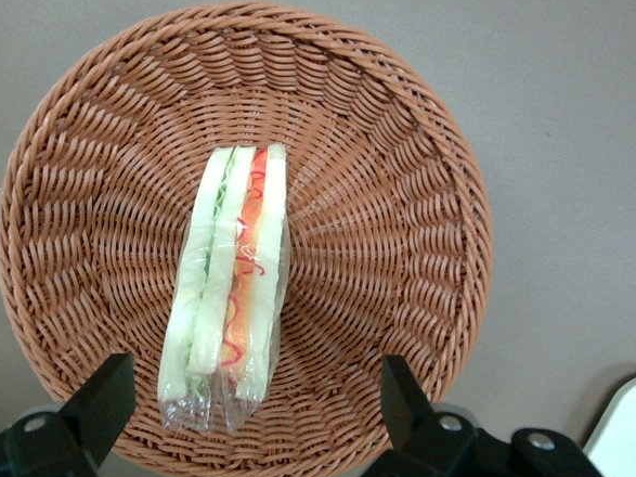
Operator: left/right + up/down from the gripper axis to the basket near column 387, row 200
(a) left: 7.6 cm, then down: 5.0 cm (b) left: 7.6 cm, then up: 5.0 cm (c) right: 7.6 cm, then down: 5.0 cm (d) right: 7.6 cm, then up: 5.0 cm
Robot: d
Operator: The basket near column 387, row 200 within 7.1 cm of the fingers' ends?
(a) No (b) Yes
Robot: a
